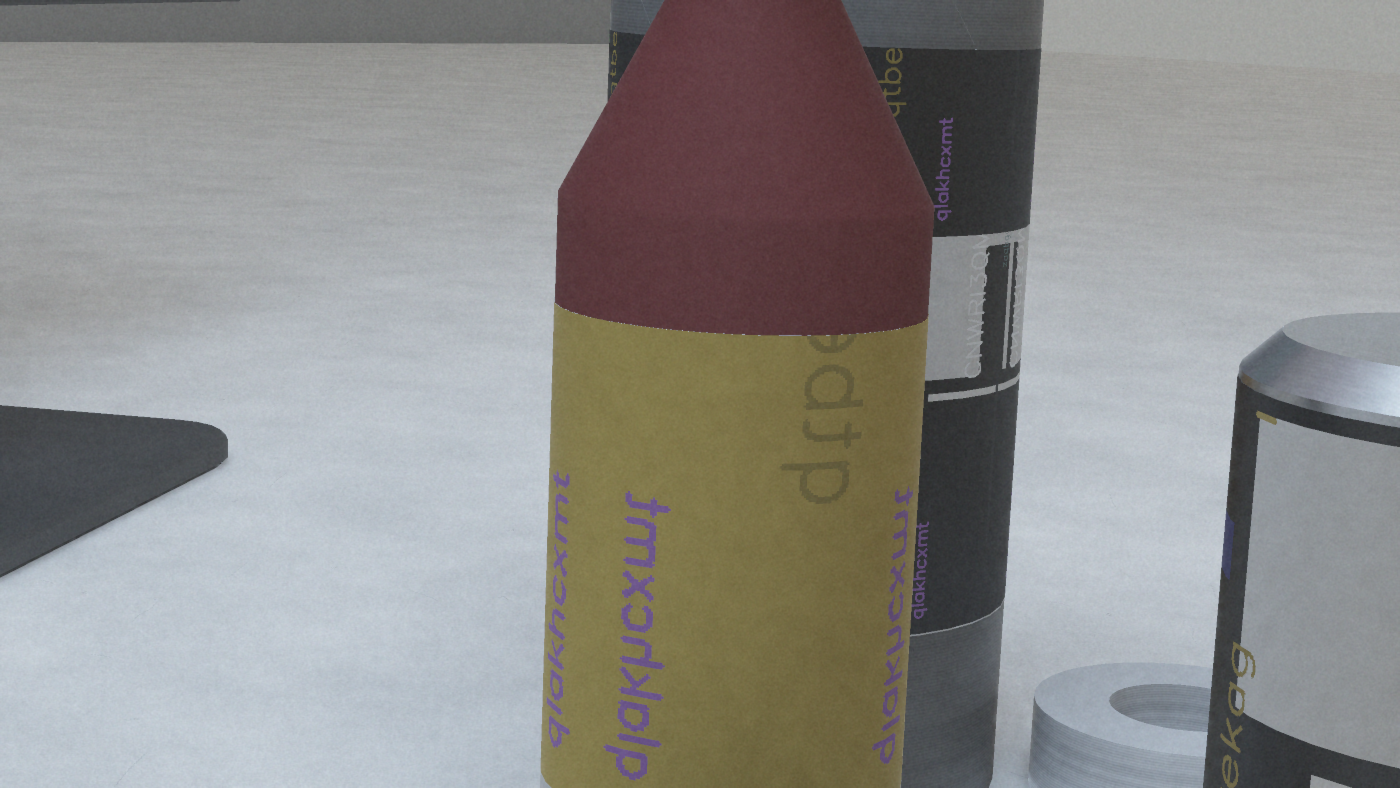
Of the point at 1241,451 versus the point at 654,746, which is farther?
the point at 654,746

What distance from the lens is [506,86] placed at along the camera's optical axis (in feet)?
10.19

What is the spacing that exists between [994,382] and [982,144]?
4.9cm

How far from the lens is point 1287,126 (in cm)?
292.6

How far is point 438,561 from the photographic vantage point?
65.6 centimetres

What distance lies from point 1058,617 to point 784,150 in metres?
0.29

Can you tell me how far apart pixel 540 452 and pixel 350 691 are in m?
0.28

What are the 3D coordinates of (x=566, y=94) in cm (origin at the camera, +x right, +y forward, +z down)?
(-17.1, 297.7, -38.5)

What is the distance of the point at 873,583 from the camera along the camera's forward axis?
0.39m

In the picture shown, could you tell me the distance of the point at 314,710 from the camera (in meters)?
0.52

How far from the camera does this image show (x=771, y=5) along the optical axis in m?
0.38

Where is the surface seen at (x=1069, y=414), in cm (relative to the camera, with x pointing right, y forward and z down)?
(14.6, 91.9, 0.8)

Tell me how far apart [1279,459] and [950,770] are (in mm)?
255

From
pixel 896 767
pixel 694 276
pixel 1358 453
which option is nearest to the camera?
pixel 1358 453

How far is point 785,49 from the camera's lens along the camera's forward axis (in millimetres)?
374

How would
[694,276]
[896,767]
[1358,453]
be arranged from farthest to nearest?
1. [896,767]
2. [694,276]
3. [1358,453]

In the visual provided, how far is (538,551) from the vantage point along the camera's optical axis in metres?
0.67

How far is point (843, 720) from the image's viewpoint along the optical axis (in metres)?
0.39

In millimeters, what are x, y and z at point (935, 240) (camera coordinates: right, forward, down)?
(45, 444, -29)

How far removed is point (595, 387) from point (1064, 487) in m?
0.43

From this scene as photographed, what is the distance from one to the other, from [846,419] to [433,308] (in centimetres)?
76.7

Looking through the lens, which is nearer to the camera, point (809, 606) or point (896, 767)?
point (809, 606)
